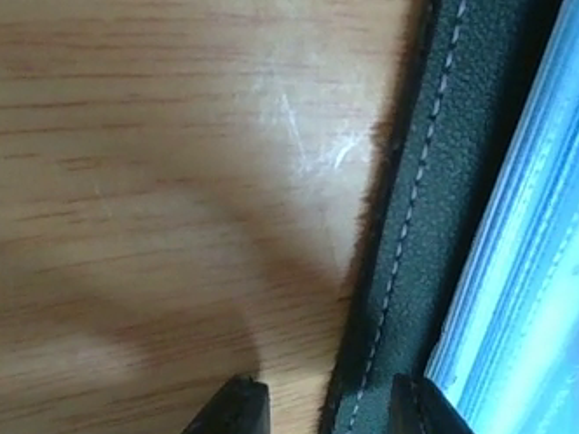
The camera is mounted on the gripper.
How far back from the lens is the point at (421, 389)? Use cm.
8.8

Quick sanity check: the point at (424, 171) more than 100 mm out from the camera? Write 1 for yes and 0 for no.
0

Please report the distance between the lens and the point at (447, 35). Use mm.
72

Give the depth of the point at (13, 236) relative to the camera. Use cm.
7.0

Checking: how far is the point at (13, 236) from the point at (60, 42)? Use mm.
21

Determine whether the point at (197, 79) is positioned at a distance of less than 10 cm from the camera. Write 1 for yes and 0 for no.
1

